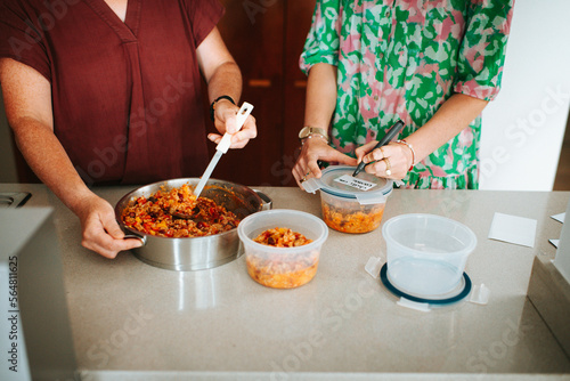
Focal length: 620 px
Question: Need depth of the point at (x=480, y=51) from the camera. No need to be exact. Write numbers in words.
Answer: one hundred thirty-two centimetres

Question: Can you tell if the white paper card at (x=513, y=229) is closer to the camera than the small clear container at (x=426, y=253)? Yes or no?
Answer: no

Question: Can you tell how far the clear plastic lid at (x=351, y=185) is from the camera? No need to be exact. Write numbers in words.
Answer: one hundred twenty-two centimetres

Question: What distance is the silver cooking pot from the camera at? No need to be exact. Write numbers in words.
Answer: one hundred eight centimetres

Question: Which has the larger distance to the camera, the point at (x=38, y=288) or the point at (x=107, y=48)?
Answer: the point at (x=107, y=48)

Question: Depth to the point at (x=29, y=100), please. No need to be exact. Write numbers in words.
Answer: one hundred twenty-nine centimetres

